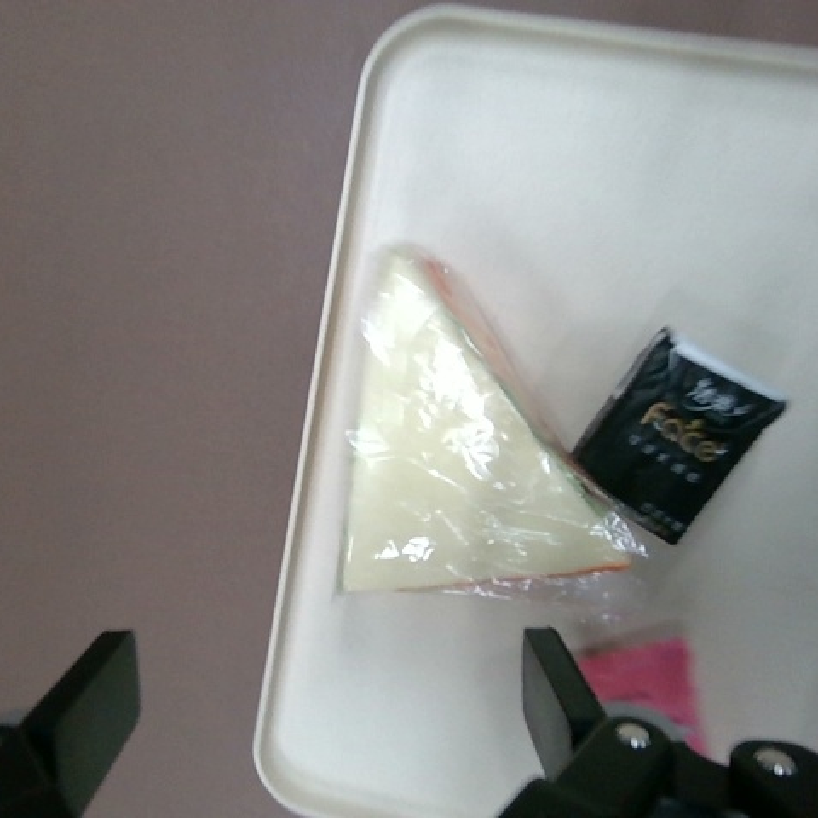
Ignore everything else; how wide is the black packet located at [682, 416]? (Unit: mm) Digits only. 65
